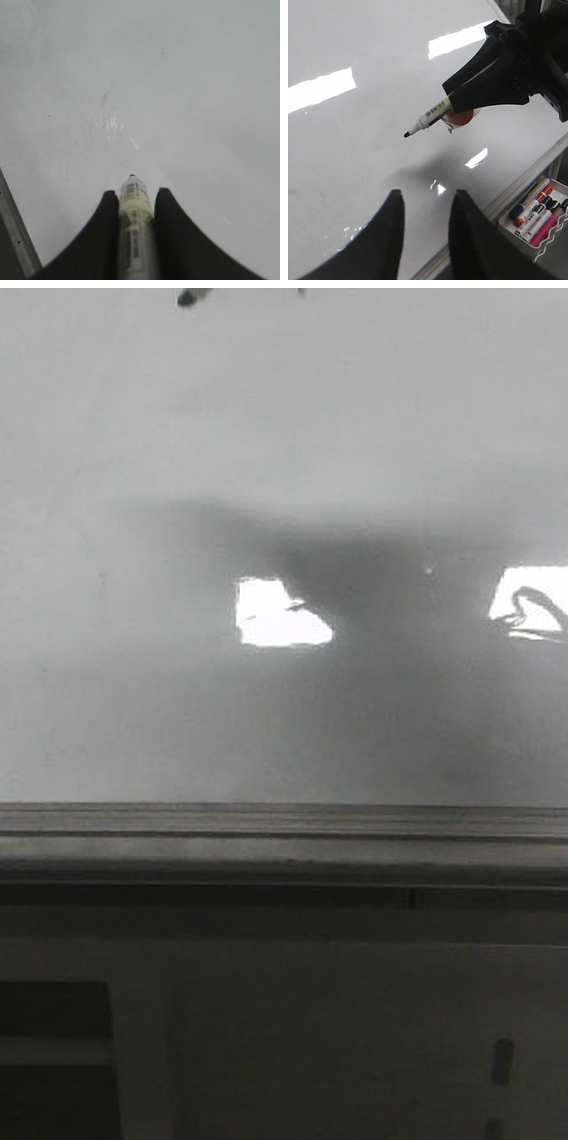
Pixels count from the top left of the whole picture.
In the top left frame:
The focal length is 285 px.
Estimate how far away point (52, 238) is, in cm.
27.1
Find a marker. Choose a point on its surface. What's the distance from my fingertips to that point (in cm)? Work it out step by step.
Where the fingertips would meet: pixel (139, 211), depth: about 11.7 cm
Marker: pixel (133, 202), depth: about 10.5 cm
Forward = object depth - fingertip depth = 10.5 - 11.7 = -1.2 cm
Right of the fingertips: about -0.2 cm
Down from the fingertips: about -0.7 cm
Distance = sqrt(forward^2 + right^2 + down^2) = sqrt((-1.2)^2 + (-0.2)^2 + (-0.7)^2) = 1.4 cm
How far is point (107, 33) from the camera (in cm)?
31.8
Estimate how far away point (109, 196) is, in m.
0.106
